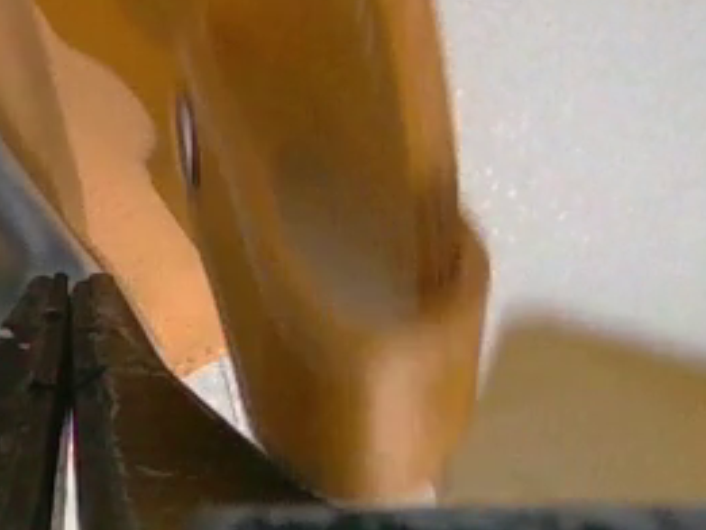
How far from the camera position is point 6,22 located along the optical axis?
0.120 metres

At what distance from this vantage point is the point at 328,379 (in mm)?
96

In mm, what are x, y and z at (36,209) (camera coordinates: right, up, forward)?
(-38, 7, 139)

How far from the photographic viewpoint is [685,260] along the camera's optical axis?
22.7 centimetres

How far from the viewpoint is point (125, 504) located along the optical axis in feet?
0.251

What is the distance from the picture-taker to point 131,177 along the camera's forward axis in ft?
0.456

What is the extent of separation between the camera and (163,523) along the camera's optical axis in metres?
0.074

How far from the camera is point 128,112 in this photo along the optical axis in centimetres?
13.1

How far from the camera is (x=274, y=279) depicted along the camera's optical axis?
0.340ft

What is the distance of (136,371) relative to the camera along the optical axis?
0.349ft
